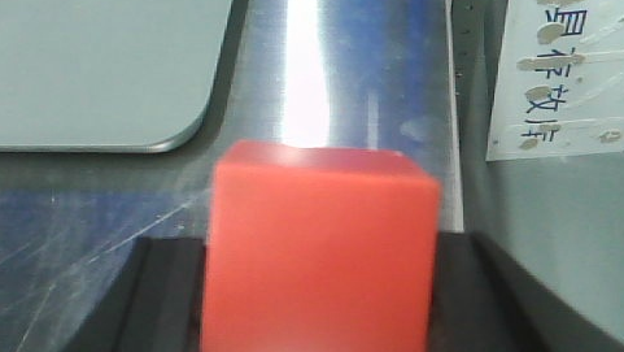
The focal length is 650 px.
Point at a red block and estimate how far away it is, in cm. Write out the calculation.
Pixel: (322, 243)
Edges: (206, 262), (431, 278)
Apparent size = √((431 - 206)² + (278 - 262)²) = 226 px
Actual size ≈ 3.3 cm
Distance from the camera = focal length · actual size / apparent size = 650 · 3.3 / 226 = 9.5 cm
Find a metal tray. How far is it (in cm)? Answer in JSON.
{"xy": [62, 12], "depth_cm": 42.2}
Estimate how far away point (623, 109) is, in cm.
110.5
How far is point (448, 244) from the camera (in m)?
0.110
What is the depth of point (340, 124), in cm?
34.9
